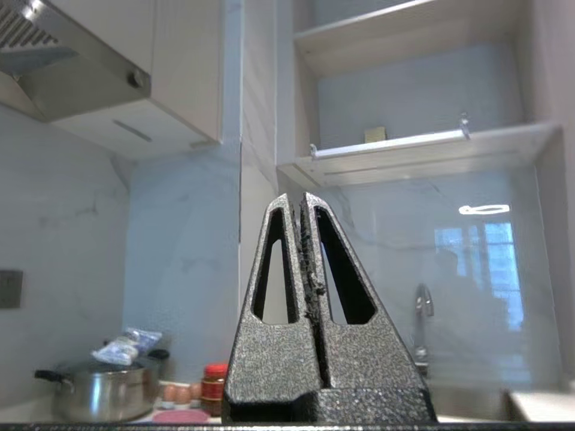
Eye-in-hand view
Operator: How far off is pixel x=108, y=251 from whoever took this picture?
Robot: 46.9 in
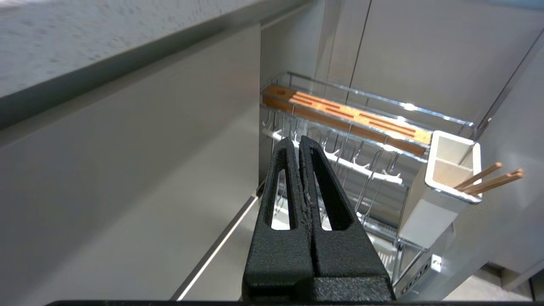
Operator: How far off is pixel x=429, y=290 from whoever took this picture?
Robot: 21.4 in
